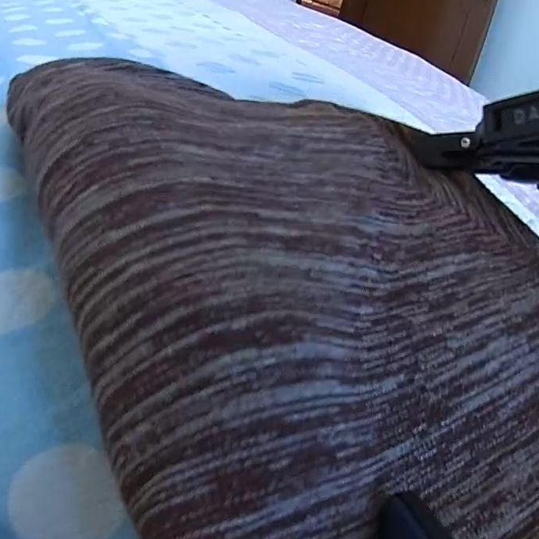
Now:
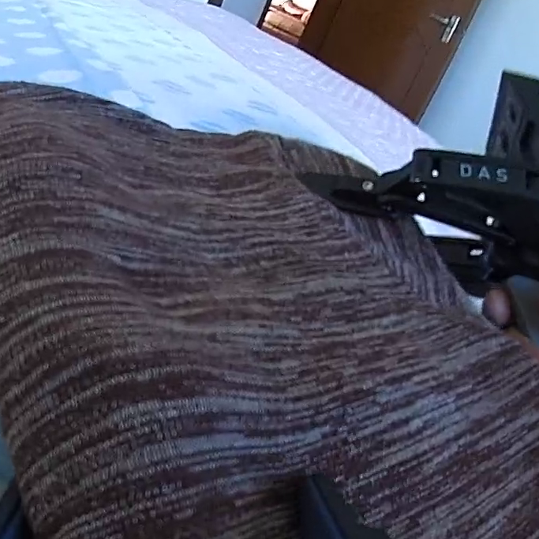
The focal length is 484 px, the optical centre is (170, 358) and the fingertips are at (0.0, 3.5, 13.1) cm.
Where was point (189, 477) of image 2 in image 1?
[285, 426]
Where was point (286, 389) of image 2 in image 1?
[362, 338]
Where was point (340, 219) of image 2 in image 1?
[405, 171]
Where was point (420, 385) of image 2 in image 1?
[490, 328]
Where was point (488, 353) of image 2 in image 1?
out of view
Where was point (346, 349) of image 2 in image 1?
[418, 294]
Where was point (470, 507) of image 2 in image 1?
out of view
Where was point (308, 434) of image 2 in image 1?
[384, 383]
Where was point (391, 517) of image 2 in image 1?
[471, 465]
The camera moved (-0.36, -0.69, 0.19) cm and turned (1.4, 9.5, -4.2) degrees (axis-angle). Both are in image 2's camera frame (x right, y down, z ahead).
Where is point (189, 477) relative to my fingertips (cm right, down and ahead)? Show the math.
In image 1: (285, 426)
Lens distortion: small
Without the rotation = (285, 426) rotated by (-1.4, -9.5, 4.2) degrees = (197, 442)
Parallax in y = 442 - 477 = -35 px
Pixels from centre = 442 - 358 = 84 px
Depth = (focal length * move down - pixels from centre * move ahead) / parallax = (484 * (-0.69) - 84 * 0.19) / (-35) = (-333.96 - 15.96) / (-35) = -349.92 / (-35) = 10.0 cm
Right of the camera = (x - centre x) * depth / focal length = (189 - 170) * 10.0 / 484 = 0.4 cm
Down from the camera = (y - centre y) * depth / focal length = (477 - 358) * 10.0 / 484 = 2.5 cm
Offset = (right, down, depth) - fingertips = (0.4, 2.5, 10.0) - (0.0, 3.5, 13.1) = (0.4, -1.0, -3.1) cm
If I closed now, would that point be between the fingertips? maybe
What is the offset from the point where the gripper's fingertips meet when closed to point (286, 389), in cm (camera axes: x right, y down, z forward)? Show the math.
In image 1: (362, 338)
Lens distortion: significant, but it mostly cancels in the depth
Without the rotation = (362, 338) rotated by (-1.4, -9.5, 4.2) degrees = (275, 361)
Parallax in y = 361 - 389 = -28 px
Pixels from centre = 361 - 358 = 3 px
Depth = (focal length * move down - pixels from centre * move ahead) / parallax = (484 * (-0.69) - 3 * 0.19) / (-28) = (-333.96 - 0.57) / (-28) = -334.53 / (-28) = 11.9 cm
Right of the camera = (x - centre x) * depth / focal length = (286 - 170) * 11.9 / 484 = 2.9 cm
Down from the camera = (y - centre y) * depth / focal length = (389 - 358) * 11.9 / 484 = 0.8 cm
Offset = (right, down, depth) - fingertips = (2.9, 0.8, 11.9) - (0.0, 3.5, 13.1) = (2.9, -2.7, -1.2) cm
If I closed now, would that point be between the fingertips? no
